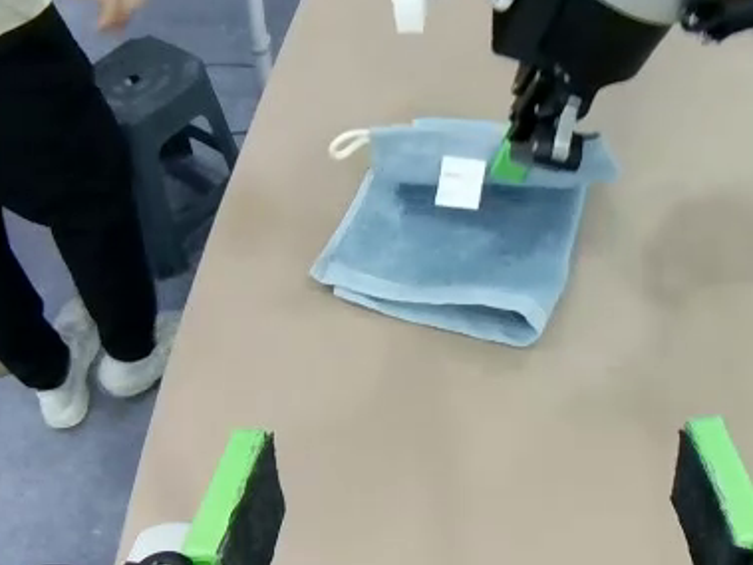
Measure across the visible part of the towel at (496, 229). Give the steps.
Real size ~ 18.1 cm
Opposite edges: (366, 173), (569, 261)
Size in pixels = sqrt((569 - 366)**2 + (261 - 173)**2) = 221 px
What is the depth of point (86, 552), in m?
1.155
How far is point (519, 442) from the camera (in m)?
0.455
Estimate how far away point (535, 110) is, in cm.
41.2
